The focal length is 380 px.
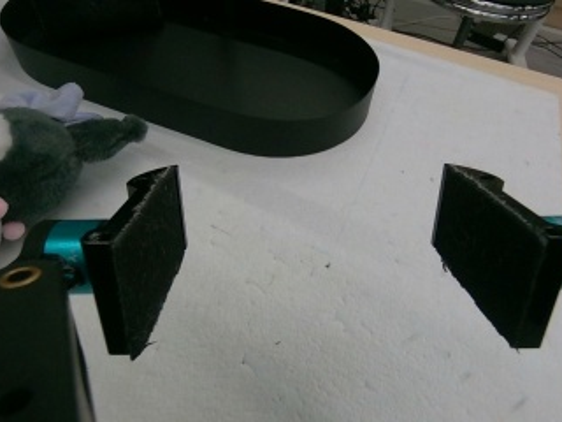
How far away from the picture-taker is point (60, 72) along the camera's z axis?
26.0cm

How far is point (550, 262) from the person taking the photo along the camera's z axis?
7.3cm

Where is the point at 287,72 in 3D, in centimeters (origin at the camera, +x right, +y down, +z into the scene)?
(0.5, -11.3, 31.2)

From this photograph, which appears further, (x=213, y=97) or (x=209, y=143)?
(x=213, y=97)

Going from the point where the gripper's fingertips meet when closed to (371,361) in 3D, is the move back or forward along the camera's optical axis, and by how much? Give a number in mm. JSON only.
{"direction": "forward", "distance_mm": 55}

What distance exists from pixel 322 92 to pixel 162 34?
15.8 cm

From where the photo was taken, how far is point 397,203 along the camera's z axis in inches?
9.09

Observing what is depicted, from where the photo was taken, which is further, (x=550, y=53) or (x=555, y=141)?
(x=550, y=53)

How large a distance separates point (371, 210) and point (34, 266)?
184mm

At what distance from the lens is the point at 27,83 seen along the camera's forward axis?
27.8cm

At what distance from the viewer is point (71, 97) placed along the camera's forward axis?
0.196 meters

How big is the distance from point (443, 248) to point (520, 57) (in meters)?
1.847

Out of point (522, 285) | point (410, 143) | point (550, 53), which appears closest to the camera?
point (522, 285)

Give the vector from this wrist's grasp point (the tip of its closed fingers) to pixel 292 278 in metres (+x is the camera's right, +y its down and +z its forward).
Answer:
(-0.002, 0.025, 0.079)

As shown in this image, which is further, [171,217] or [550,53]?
[550,53]

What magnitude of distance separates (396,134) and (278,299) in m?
0.158

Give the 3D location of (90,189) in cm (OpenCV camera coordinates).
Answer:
(-11.0, -1.3, 21.9)

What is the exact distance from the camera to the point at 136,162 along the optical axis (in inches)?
9.25

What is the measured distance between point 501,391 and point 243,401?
0.363 feet

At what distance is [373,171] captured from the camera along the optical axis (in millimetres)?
248

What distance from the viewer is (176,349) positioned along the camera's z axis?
0.164 meters

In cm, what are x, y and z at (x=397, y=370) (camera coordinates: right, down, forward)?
(5.1, 6.9, 16.6)

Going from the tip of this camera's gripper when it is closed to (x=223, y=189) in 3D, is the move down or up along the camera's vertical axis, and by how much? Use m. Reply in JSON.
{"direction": "up", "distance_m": 0.022}

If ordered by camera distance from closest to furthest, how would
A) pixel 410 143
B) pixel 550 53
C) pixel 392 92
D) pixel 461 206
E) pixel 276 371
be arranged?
pixel 461 206
pixel 276 371
pixel 410 143
pixel 392 92
pixel 550 53

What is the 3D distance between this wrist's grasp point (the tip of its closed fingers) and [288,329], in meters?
0.077

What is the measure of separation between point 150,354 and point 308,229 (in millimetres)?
101

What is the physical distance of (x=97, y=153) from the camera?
19.8cm
